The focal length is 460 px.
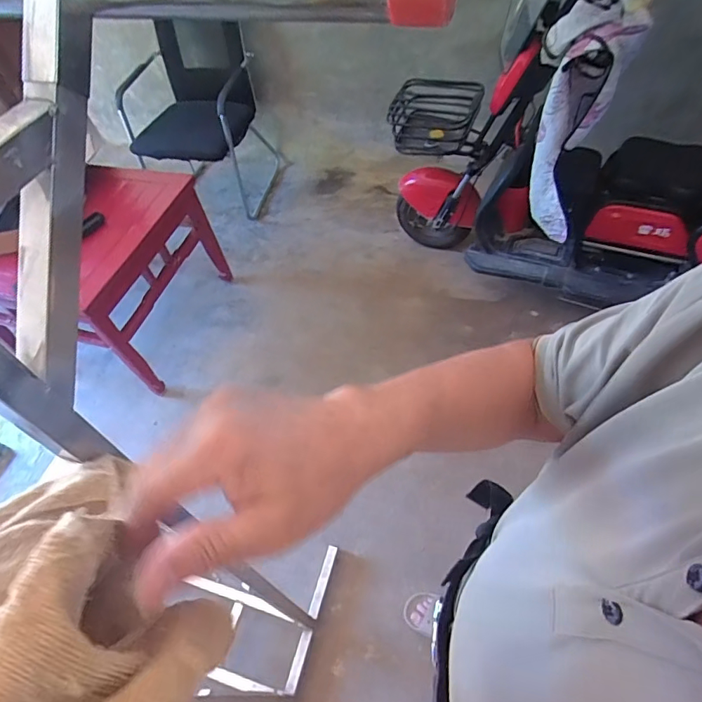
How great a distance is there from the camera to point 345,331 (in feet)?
6.444

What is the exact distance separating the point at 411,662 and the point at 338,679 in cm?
19.7

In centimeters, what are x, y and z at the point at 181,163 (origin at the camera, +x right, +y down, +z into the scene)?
(-84.4, -93.5, 229.2)

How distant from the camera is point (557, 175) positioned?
139.7cm

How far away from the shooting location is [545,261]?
1770 millimetres

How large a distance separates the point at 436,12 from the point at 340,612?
4.538ft

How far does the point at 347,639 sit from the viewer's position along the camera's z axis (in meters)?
1.251

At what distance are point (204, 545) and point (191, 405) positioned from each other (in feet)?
5.599

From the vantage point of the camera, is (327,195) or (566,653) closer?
(566,653)

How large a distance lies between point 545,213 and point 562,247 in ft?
0.968

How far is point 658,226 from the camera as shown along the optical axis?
1.482 metres

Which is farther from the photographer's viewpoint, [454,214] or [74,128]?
[454,214]

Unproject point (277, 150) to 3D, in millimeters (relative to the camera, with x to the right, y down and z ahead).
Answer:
(-420, -1147, 2633)

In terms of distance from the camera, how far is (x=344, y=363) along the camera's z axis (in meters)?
1.873

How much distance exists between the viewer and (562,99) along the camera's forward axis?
1.183 meters

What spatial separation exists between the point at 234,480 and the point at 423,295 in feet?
6.077

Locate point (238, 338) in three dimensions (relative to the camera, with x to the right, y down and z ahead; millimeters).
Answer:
(-483, -53, 1974)

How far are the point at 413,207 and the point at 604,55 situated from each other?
930mm

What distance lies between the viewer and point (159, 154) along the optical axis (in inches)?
88.35

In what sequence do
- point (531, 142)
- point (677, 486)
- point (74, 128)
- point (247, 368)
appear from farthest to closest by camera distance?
point (247, 368) → point (531, 142) → point (74, 128) → point (677, 486)

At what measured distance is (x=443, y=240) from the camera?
2.066 metres

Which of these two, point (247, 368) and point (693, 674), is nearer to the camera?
point (693, 674)

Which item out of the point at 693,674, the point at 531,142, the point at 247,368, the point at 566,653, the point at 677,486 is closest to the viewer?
the point at 693,674
